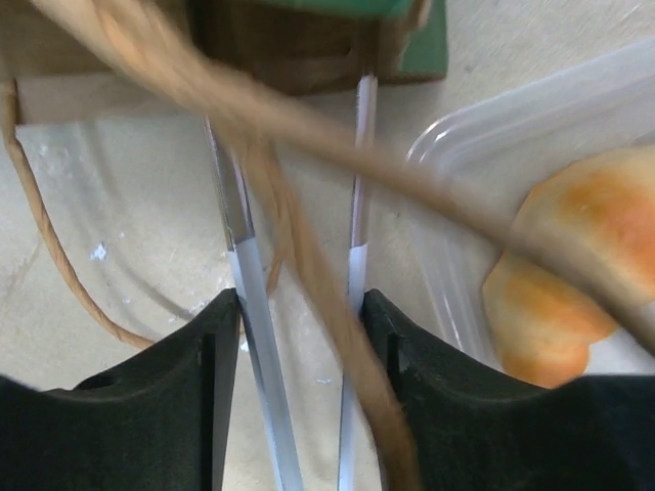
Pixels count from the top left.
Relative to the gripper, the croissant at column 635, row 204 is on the right.
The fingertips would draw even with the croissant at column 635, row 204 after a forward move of 11 millimetres.
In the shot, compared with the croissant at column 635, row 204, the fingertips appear lower.
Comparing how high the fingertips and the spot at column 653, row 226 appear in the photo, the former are lower.
